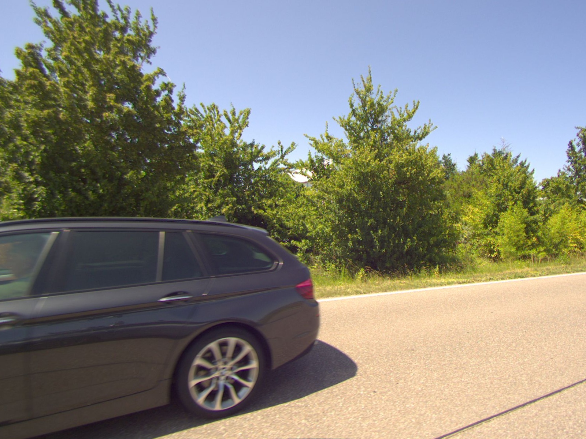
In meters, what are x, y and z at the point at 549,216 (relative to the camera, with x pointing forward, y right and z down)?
(21.19, 15.81, -0.22)

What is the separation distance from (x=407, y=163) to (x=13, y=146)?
1077 centimetres

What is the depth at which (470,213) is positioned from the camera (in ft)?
65.7

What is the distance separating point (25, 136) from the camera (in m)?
8.05

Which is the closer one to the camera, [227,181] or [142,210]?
[142,210]

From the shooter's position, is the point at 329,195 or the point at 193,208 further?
the point at 193,208

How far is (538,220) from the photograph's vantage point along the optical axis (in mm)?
17400

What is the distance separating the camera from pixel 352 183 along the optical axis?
504 inches

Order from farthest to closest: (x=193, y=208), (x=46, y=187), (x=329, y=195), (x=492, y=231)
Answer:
(x=492, y=231) → (x=193, y=208) → (x=329, y=195) → (x=46, y=187)

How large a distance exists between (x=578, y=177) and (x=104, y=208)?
1107 inches

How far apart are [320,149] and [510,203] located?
10842mm

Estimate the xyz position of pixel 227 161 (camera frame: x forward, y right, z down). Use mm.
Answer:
(15889, -2803, -2405)

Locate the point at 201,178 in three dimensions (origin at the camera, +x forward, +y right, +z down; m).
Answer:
(15.70, -3.87, -1.67)

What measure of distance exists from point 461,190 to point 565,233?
22.1 ft

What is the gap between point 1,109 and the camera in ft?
29.0

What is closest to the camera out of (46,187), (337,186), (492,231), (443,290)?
(443,290)

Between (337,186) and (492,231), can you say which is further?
(492,231)

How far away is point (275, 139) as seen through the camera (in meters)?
17.0

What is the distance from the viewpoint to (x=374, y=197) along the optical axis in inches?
509

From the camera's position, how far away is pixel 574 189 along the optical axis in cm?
2310

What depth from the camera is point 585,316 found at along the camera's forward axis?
17.9 ft

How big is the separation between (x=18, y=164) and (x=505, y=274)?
42.3 feet

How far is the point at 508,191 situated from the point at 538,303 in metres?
13.8
